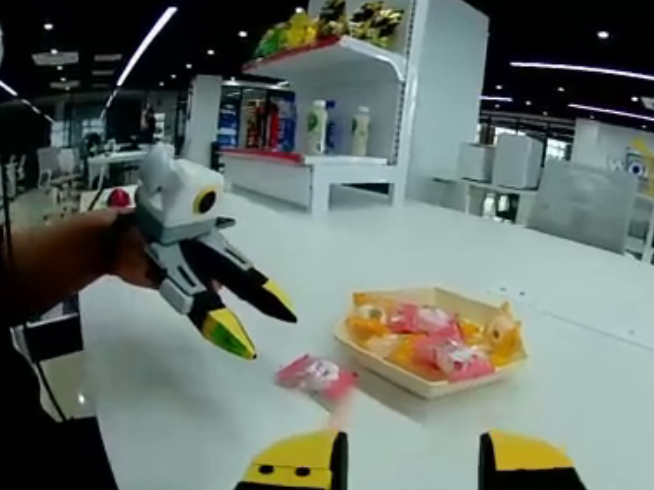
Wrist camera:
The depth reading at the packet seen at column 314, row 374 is 0.319 m.
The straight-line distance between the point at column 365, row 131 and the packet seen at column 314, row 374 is 1.057 m.
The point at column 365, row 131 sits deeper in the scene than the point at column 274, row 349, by 0.843 m.
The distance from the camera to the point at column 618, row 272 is 0.663 m.
